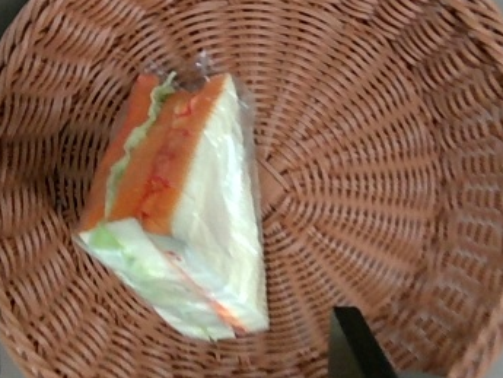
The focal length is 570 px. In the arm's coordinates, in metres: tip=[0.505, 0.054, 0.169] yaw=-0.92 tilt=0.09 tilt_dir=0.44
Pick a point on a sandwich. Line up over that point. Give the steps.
Sandwich: pixel (178, 209)
Spot straight below the gripper: (174, 265)
Gap right in the picture ≈ 0.003 m
Gap up in the picture ≈ 0.023 m
Picture right, in the arm's axes = (cos(yaw), sin(yaw)) = (cos(-0.92), sin(-0.92)) = (0.606, -0.796)
Picture up, in the arm's axes = (-sin(yaw), cos(yaw)) = (0.796, 0.606)
Move = gap right × picture right + gap up × picture up = 0.003 × (0.606, -0.796) + 0.023 × (0.796, 0.606) = (0.020, 0.012) m
New position = tip + move = (0.505, 0.054) + (0.020, 0.012) = (0.525, 0.066) m
Distance to move = √(0.020² + 0.012²) = 0.023 m
Lined up to begin with (within 0.02 m)? 0.023 ≥ 0.02, so no
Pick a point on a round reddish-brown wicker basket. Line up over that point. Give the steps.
Round reddish-brown wicker basket: pixel (394, 70)
Spot straight below the gripper: (174, 265)
Gap right in the picture ≈ 0.118 m
Gap up in the picture ≈ 0.075 m
Picture right, in the arm's axes = (cos(yaw), sin(yaw)) = (cos(-0.92), sin(-0.92)) = (0.606, -0.796)
Picture up, in the arm's axes = (-sin(yaw), cos(yaw)) = (0.796, 0.606)
Move = gap right × picture right + gap up × picture up = 0.118 × (0.606, -0.796) + 0.075 × (0.796, 0.606) = (0.131, -0.048) m
New position = tip + move = (0.505, 0.054) + (0.131, -0.048) = (0.636, 0.006) m
Distance to move = √(0.131² + (-0.048)²) = 0.140 m
Lined up to begin with (within 0.02 m)? 0.140 ≥ 0.02, so no
